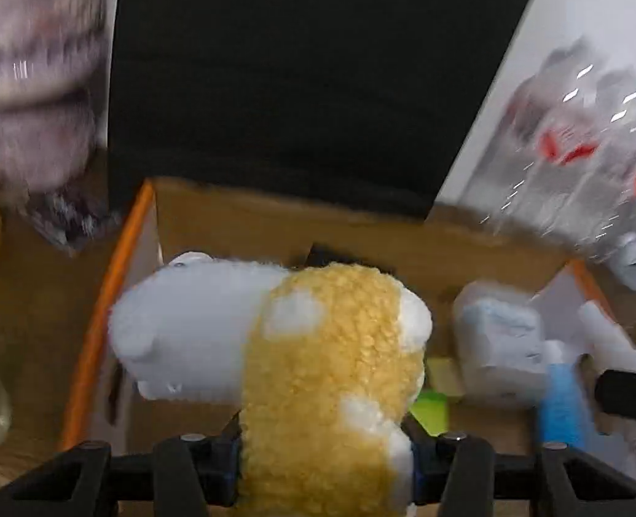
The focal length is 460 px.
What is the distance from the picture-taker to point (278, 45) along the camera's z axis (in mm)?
266

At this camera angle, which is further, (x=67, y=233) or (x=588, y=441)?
(x=67, y=233)

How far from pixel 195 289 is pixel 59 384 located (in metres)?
0.158

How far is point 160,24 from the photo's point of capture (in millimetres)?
250

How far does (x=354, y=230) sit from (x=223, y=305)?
177mm

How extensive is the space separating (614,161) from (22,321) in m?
0.518

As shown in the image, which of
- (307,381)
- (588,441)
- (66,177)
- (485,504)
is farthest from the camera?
(66,177)

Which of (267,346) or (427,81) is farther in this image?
(427,81)

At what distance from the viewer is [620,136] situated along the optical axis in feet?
1.224

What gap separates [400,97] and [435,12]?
0.208ft

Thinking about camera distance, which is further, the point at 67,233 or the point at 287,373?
the point at 67,233

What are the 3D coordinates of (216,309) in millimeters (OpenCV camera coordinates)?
(-31, 15, 136)

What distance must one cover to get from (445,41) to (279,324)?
0.743ft

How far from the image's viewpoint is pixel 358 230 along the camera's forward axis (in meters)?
0.303

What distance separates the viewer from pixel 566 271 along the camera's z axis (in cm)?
33.4

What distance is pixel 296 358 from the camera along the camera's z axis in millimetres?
114

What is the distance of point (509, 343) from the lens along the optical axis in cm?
28.3

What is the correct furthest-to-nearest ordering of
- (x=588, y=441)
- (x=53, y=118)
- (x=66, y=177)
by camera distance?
(x=66, y=177), (x=53, y=118), (x=588, y=441)

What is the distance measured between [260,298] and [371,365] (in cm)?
4.0

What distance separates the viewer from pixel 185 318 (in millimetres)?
138

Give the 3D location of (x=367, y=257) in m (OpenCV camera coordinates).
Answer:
(0.034, -0.001, 0.318)

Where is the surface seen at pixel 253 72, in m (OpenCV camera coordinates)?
(-0.041, -0.120, 0.278)

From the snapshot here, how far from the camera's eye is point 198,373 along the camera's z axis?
0.447 ft
